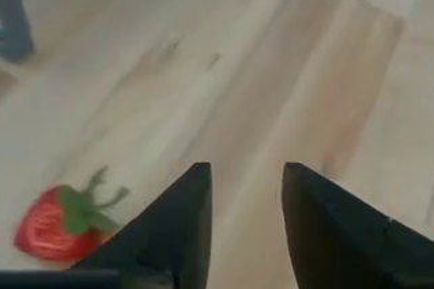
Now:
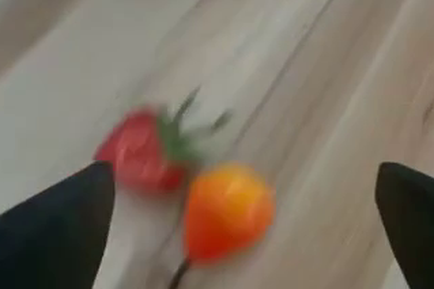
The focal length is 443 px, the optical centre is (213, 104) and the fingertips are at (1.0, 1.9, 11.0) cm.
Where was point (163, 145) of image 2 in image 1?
[76, 217]
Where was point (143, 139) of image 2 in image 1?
[56, 213]
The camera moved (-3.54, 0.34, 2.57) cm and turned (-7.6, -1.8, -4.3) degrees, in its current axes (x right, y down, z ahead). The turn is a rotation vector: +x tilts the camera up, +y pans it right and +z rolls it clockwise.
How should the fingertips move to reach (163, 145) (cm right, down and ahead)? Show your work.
In image 1: (76, 217)
Lens distortion: small
Corrected for the turn = (76, 217) rotated by (7.6, 1.8, 4.3) degrees = (88, 146)
Shift in x = 88 − 163 = -75 px
Pixels from centre = 88 − 213 = -125 px
Depth = (focal length × move right − pixels from centre × move ahead) / shift = (443 × (-3.54) − (-125) × 2.57) / (-75) = (-1568.22 − (-321.25)) / (-75) = -1246.97 / (-75) = 16.6 cm
Right of the camera = (x − centre x) × depth / focal length = (163 − 213) × 16.6 / 443 = -1.9 cm
Down from the camera = (y − centre y) × depth / focal length = (145 − 104) × 16.6 / 443 = 1.5 cm
Offset = (right, down, depth) − fingertips = (-1.9, 1.5, 16.6) − (1.0, 1.9, 11.0) = (-2.9, -0.4, 5.6) cm
If I closed now, would that point be between the fingertips? no
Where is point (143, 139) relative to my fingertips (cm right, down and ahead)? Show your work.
In image 1: (56, 213)
Lens distortion: small
Corrected for the turn = (56, 213) rotated by (7.6, 1.8, 4.3) degrees = (69, 140)
Shift in x = 69 − 143 = -74 px
Pixels from centre = 69 − 213 = -144 px
Depth = (focal length × move right − pixels from centre × move ahead) / shift = (443 × (-3.54) − (-144) × 2.57) / (-74) = (-1568.22 − (-370.08)) / (-74) = -1198.14 / (-74) = 16.2 cm
Right of the camera = (x − centre x) × depth / focal length = (143 − 213) × 16.2 / 443 = -2.6 cm
Down from the camera = (y − centre y) × depth / focal length = (139 − 104) × 16.2 / 443 = 1.3 cm
Offset = (right, down, depth) − fingertips = (-2.6, 1.3, 16.2) − (1.0, 1.9, 11.0) = (-3.6, -0.6, 5.2) cm
If I closed now, would that point be between the fingertips? no
